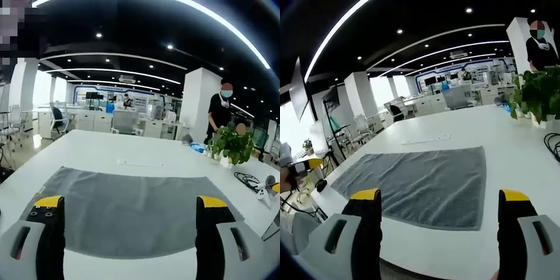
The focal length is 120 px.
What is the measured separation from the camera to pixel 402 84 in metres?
5.956

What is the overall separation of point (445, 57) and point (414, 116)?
4520 millimetres

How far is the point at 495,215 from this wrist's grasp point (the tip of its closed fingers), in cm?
18.6

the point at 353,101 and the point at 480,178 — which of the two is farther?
the point at 353,101

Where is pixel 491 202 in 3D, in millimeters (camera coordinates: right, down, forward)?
(164, 151, 229)

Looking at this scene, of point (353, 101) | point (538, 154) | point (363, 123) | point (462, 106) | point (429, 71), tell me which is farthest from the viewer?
point (429, 71)

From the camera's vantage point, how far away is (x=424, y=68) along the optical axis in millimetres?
5700

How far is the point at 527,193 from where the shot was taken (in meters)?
0.194

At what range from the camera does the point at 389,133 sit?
1066 mm

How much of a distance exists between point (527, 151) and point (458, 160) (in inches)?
10.35

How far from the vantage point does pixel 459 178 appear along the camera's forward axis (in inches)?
13.56

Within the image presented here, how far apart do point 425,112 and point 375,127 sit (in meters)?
2.161

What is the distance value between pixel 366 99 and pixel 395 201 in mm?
4876

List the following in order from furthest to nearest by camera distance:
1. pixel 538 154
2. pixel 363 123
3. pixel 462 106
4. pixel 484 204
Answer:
1. pixel 363 123
2. pixel 462 106
3. pixel 538 154
4. pixel 484 204

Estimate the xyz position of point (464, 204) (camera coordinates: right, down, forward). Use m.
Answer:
(0.102, 0.159, 0.258)

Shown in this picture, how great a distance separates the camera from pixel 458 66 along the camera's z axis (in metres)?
5.223

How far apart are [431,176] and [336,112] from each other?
204.32 inches

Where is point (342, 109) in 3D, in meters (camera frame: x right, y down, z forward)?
(-3.278, -1.199, 4.340)

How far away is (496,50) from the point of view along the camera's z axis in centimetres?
431.4

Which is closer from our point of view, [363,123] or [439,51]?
[363,123]

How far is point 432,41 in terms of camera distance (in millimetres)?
3480

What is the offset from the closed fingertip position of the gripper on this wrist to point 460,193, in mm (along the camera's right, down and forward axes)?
(75, 91, 167)

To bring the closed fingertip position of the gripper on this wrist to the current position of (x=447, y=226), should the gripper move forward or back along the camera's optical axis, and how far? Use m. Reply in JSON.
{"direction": "forward", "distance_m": 0.094}

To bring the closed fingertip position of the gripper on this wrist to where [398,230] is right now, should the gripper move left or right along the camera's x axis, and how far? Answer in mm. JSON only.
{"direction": "left", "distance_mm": 89}

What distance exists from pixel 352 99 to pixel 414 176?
16.285 ft

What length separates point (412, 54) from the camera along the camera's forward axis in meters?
4.414

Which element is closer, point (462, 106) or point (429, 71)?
point (462, 106)
